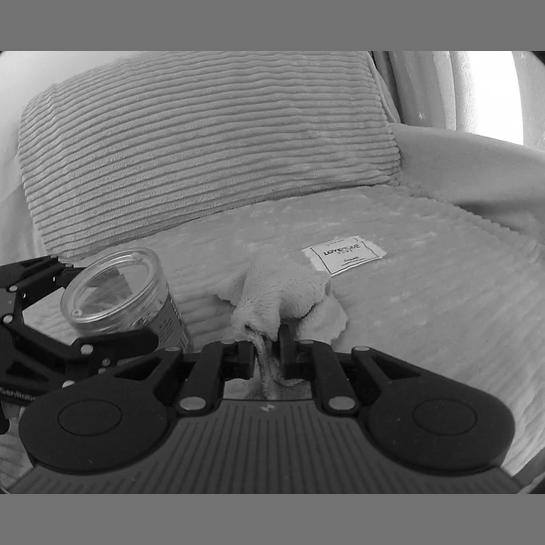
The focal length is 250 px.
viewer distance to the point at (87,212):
423 millimeters
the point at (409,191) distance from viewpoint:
515 millimeters
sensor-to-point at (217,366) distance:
78 millimeters
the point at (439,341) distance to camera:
213 millimeters
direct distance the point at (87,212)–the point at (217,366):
537 millimeters
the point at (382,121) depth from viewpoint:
552 millimeters
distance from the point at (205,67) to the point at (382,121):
477 millimeters
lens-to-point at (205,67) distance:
431 millimeters
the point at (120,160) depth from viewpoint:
424 millimeters
